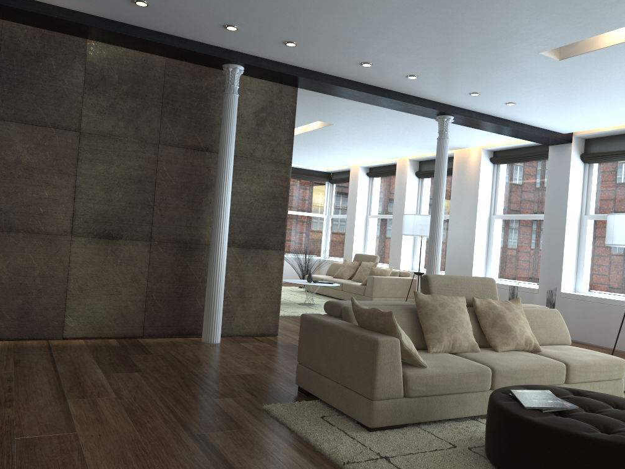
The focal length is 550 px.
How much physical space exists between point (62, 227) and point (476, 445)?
412 cm

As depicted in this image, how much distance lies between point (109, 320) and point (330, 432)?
10.2 ft

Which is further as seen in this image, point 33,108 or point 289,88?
point 289,88

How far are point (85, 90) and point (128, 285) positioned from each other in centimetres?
195

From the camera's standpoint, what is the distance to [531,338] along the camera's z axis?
4448mm

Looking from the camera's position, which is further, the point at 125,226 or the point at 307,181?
the point at 307,181

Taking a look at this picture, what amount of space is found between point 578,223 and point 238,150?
17.6ft

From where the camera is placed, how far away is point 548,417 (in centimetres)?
276

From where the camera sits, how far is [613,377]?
442 centimetres

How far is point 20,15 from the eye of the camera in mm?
4789

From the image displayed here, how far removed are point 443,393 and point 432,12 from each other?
9.39 feet

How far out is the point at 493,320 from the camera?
443cm

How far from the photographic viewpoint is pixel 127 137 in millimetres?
5498

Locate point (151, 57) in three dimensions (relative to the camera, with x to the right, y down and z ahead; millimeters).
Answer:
(-1643, -1803, 5585)

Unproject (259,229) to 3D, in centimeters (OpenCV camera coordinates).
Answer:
(-60, -5, 622)

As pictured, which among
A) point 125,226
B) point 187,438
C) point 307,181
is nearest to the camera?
point 187,438

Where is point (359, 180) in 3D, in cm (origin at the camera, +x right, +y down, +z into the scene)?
(113, -128, 1313)

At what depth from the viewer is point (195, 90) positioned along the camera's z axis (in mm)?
5815

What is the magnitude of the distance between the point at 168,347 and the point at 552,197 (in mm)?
6141

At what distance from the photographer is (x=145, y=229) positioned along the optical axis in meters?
5.61

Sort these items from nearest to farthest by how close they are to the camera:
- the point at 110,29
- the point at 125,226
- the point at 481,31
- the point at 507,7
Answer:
the point at 507,7, the point at 481,31, the point at 110,29, the point at 125,226

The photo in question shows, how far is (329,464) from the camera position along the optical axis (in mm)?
2823

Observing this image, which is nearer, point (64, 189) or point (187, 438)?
point (187, 438)
